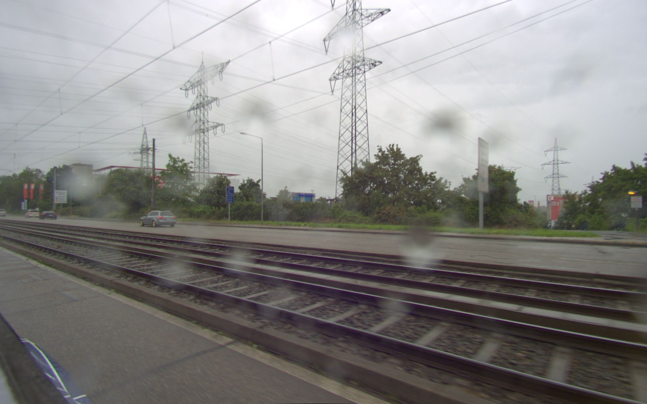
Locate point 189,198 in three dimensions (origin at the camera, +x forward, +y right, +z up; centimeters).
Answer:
(4929, -1890, 34)

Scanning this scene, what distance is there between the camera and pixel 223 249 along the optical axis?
43.8 feet

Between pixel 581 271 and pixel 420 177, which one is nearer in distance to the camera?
pixel 581 271

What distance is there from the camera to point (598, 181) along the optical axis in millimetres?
39449

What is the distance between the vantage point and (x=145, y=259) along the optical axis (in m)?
10.8

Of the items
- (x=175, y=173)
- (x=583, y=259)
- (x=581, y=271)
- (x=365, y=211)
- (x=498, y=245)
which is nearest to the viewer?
(x=581, y=271)

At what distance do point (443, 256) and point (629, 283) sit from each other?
190 inches

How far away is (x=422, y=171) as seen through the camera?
36874 millimetres

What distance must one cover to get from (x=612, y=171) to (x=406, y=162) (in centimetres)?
2425

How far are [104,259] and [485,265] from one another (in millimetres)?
11815

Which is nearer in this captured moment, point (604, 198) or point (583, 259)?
point (583, 259)

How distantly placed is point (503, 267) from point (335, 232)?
16.0m

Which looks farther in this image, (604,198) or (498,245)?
(604,198)

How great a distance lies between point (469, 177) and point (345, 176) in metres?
13.0

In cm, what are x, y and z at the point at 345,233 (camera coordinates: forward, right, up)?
(2293, 182, -214)

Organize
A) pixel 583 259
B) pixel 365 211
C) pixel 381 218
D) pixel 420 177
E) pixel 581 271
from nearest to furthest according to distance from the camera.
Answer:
pixel 581 271
pixel 583 259
pixel 381 218
pixel 365 211
pixel 420 177

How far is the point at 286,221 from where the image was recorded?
35914mm

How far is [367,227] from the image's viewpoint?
95.5ft

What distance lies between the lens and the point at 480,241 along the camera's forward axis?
17039 mm

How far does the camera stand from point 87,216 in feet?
208

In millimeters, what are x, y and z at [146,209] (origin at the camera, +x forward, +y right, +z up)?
(51449, -26270, -1263)

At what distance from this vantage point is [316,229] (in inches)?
1123

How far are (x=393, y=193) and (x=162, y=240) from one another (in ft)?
97.8
